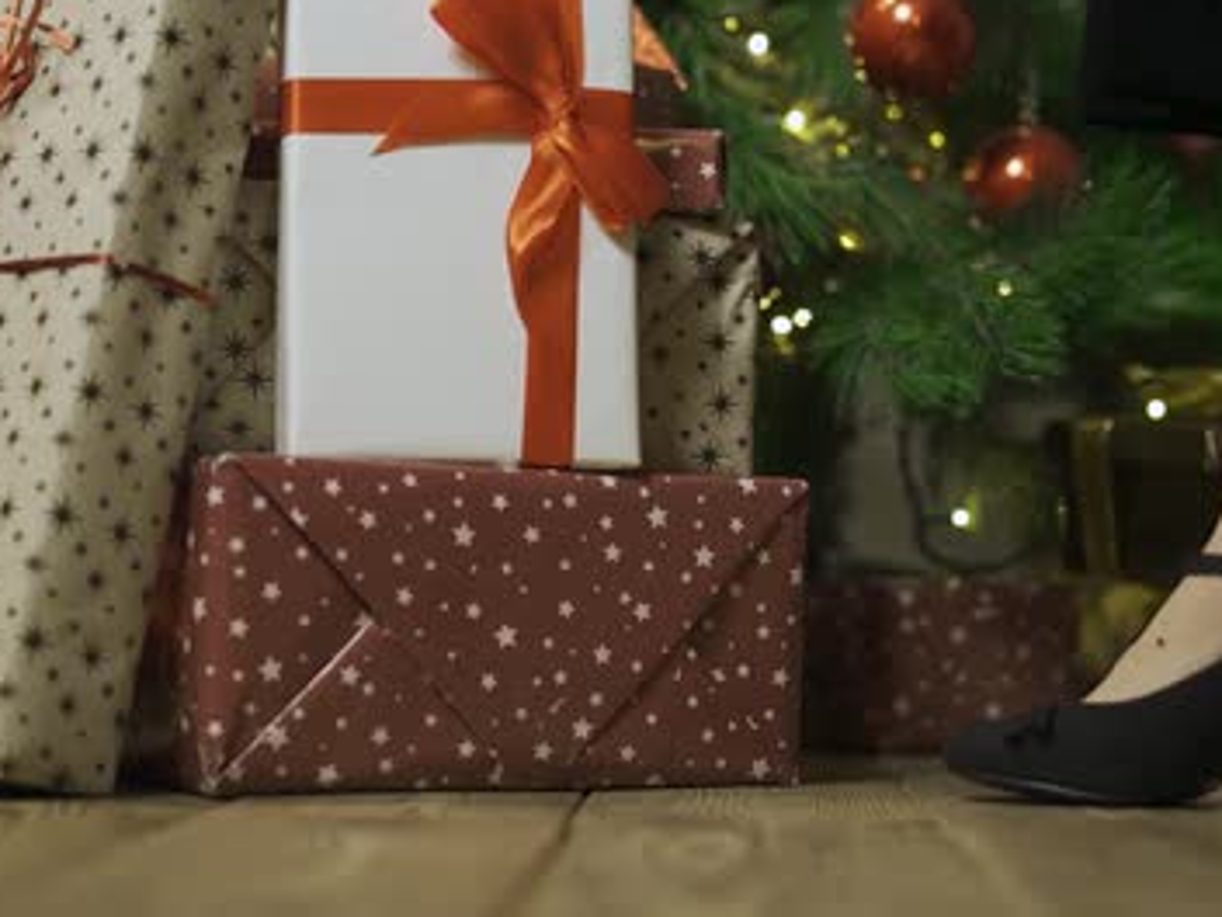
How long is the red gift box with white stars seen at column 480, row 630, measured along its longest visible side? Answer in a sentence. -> The longest measurement of the red gift box with white stars seen at column 480, row 630 is around 29 centimeters.
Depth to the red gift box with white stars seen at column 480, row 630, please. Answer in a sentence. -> Seen from the camera, the red gift box with white stars seen at column 480, row 630 lies at a depth of 169 centimeters.
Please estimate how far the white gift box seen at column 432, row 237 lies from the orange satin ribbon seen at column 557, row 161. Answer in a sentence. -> The distance of the white gift box seen at column 432, row 237 from the orange satin ribbon seen at column 557, row 161 is about 7 centimeters.
